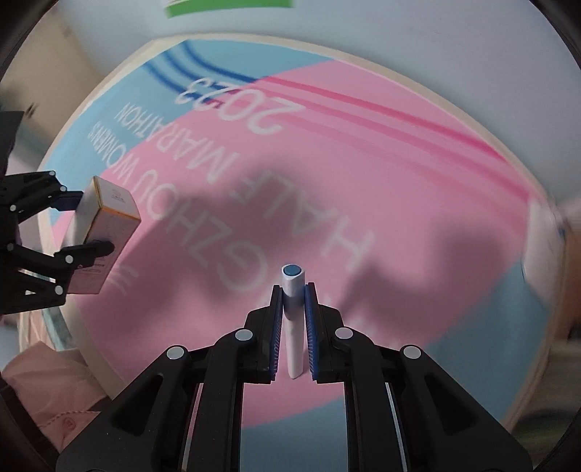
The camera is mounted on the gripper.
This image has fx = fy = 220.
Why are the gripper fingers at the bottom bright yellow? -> They aren't yellow; the gripper fingers at the bottom are black.
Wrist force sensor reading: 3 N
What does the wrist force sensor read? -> 3 N
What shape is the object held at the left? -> It is boxy, with flat sides and corners.
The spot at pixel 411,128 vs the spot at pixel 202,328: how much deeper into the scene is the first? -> 1.8 in.
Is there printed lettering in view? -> Yes, there is pale lettering printed on the surface in view.
